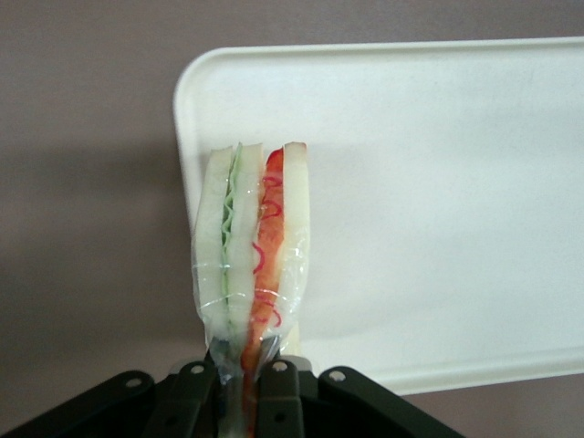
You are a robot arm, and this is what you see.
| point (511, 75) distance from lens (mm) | 237 |
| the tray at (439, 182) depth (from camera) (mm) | 254 |
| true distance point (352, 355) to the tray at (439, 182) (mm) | 153 |
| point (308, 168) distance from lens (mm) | 240 |
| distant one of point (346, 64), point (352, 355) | point (352, 355) |
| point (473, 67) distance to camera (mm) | 234 |
